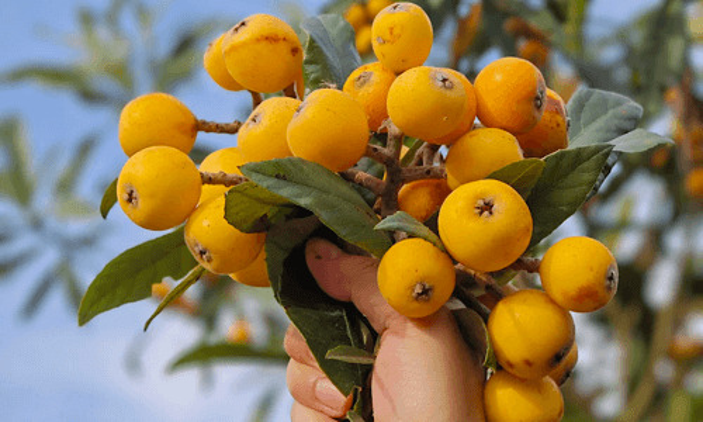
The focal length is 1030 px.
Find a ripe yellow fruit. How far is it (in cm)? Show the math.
Pixel: (485, 225)
Opposite edges: (442, 206), (527, 244)
Apparent size = √((527 − 442)² + (244 − 206)²) = 93 px
True size ≈ 3.6 cm
Depth = focal length × true size ÷ apparent size = 1030 × 3.6 ÷ 93 = 39.9 cm
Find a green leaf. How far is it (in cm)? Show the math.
Pixel: (312, 303)
Opposite edges: (276, 225), (355, 387)
Apparent size = √((355 − 276)² + (387 − 225)²) = 180 px
True size ≈ 7.9 cm
Depth = focal length × true size ÷ apparent size = 1030 × 7.9 ÷ 180 = 45.2 cm
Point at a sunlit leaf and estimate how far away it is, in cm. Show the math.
Pixel: (322, 199)
Opposite edges: (248, 163), (390, 242)
Apparent size = √((390 − 248)² + (242 − 163)²) = 162 px
True size ≈ 6.5 cm
Depth = focal length × true size ÷ apparent size = 1030 × 6.5 ÷ 162 = 41.3 cm
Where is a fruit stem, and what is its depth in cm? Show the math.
Pixel: (392, 172)
Opposite edges: (387, 215), (395, 125)
Apparent size = √((395 − 387)² + (215 − 125)²) = 90 px
True size ≈ 3.8 cm
Depth = focal length × true size ÷ apparent size = 1030 × 3.8 ÷ 90 = 43.5 cm
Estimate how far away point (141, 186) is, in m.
0.422
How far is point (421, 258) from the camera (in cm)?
39.9
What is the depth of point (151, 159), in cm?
42.5
